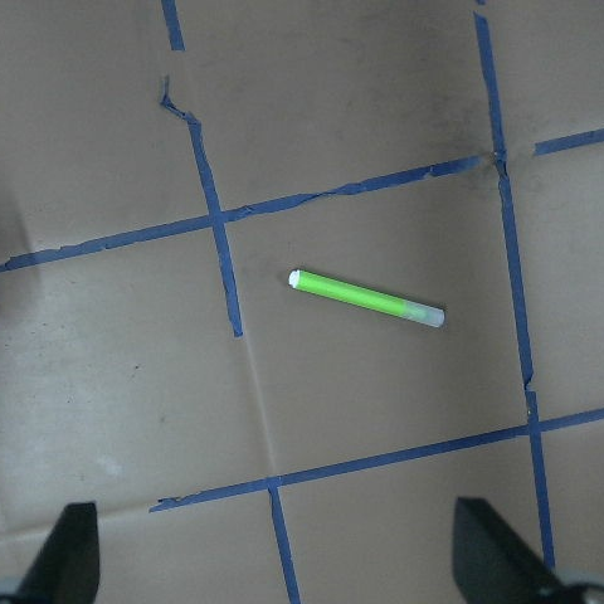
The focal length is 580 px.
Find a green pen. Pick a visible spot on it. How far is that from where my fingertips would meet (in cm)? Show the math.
Where the fingertips would meet: at (273, 516), depth: about 16.0 cm
Green pen: at (306, 282), depth: about 48.1 cm
Ahead = object depth - fingertip depth = 48.1 - 16.0 = 32.1 cm
Right of the fingertips: about 4.9 cm
Down from the fingertips: about -7.3 cm
Straight-line distance = sqrt(ahead^2 + right^2 + down^2) = sqrt(32.1^2 + 4.9^2 + (-7.3)^2) = 33.3 cm
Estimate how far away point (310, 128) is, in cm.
47.2
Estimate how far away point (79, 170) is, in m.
0.47
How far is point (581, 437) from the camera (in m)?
0.52
